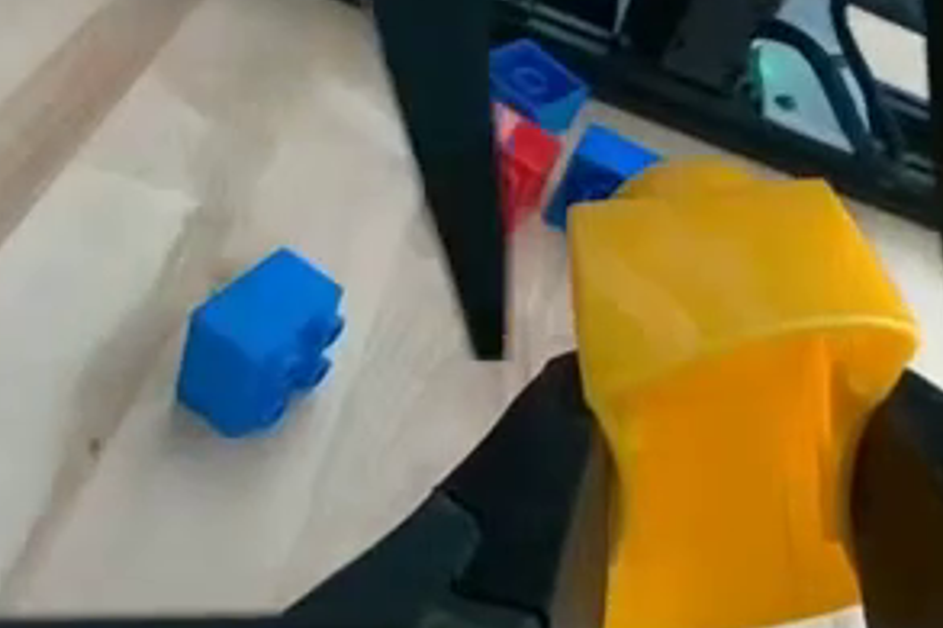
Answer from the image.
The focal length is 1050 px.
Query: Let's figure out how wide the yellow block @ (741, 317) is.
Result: 27 millimeters
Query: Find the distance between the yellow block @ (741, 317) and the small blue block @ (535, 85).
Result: 286 millimeters
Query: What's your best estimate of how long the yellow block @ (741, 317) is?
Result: 47 millimeters
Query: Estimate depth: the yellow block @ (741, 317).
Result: 94 millimeters
